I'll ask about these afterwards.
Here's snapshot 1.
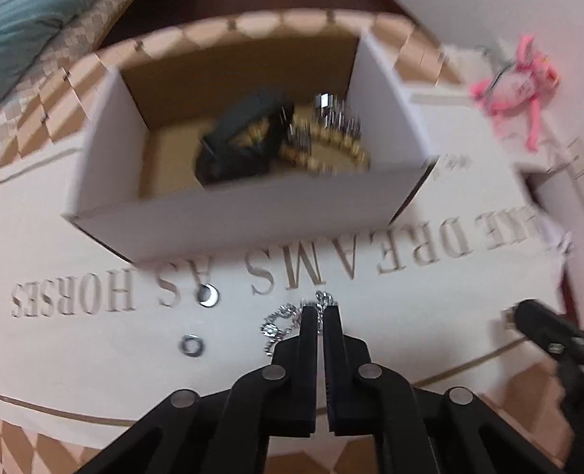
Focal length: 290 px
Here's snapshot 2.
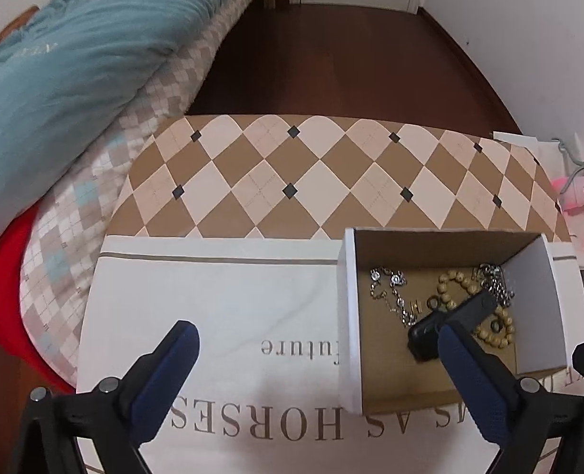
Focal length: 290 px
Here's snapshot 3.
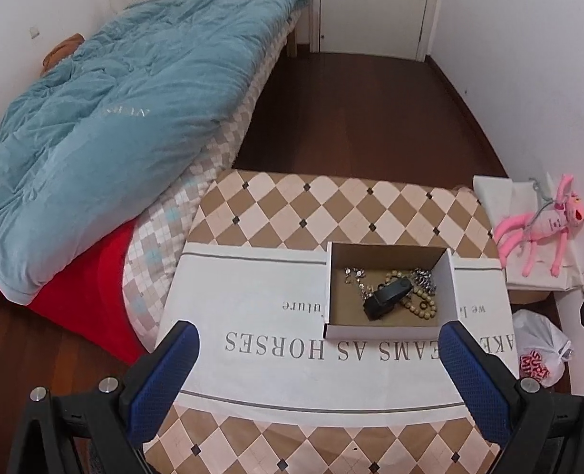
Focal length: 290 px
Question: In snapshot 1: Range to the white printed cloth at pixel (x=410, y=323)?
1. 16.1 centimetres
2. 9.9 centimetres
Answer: 1.

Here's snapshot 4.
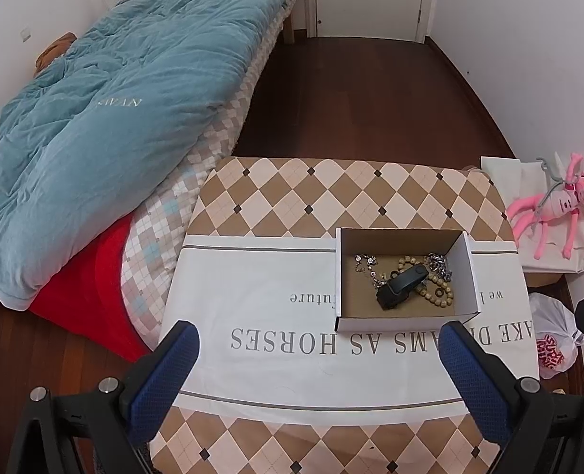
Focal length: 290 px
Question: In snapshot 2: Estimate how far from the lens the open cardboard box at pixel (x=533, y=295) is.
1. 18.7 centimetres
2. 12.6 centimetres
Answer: 1.

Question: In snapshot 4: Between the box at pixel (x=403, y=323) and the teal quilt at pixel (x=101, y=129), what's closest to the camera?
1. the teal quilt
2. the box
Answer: 2.

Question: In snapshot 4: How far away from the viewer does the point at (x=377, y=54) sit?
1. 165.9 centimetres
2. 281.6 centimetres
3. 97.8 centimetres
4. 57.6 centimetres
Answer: 1.

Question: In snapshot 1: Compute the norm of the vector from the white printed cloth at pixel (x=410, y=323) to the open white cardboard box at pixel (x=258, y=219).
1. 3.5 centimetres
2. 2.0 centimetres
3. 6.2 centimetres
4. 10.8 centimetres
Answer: 4.

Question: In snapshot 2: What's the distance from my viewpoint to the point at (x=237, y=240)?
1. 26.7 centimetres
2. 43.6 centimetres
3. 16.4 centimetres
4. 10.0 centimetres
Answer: 1.

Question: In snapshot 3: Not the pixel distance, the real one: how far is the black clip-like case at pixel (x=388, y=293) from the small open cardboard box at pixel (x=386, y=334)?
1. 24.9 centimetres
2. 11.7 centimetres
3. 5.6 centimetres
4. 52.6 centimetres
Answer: 3.

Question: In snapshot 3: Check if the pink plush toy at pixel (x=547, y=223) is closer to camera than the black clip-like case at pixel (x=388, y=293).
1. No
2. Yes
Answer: 1.

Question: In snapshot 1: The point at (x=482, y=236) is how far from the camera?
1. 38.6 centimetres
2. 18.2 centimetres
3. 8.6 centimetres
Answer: 2.

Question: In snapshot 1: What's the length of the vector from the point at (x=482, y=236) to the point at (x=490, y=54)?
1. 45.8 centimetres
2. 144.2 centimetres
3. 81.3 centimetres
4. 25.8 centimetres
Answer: 3.

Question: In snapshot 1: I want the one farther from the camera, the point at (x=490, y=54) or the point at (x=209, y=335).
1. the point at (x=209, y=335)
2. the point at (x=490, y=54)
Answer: 2.

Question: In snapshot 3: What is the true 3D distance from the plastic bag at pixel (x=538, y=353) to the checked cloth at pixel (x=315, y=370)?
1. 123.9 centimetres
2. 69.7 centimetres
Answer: 2.

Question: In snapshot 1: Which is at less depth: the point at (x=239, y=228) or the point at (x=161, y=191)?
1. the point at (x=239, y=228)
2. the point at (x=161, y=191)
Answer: 1.

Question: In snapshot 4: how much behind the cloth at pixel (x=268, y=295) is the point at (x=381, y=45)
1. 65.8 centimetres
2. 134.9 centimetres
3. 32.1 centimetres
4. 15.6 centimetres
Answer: 2.

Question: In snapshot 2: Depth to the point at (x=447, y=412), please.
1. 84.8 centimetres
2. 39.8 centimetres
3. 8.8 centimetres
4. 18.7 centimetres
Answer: 4.

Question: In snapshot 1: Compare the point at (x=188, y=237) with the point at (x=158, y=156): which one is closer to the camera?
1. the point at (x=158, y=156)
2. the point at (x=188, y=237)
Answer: 2.

